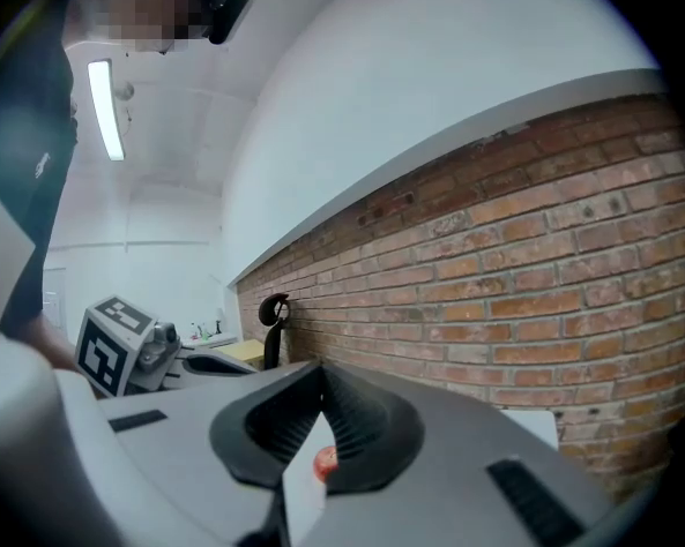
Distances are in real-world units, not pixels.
The estimated distance from pixel column 432, row 299 to pixel column 402, row 204 is 291 millimetres.
The depth of pixel column 290, row 326 is 1027 millimetres.
Between pixel column 229, row 218 and pixel column 344, row 274, the one that lies farther from the camera is pixel column 229, row 218.
Measured from the camera, pixel column 432, row 299 is 453 millimetres away.
Seen from the camera, pixel column 213, row 278 lies at a depth of 1981 millimetres.
The camera is separated from pixel column 434, row 289 by 449 millimetres.
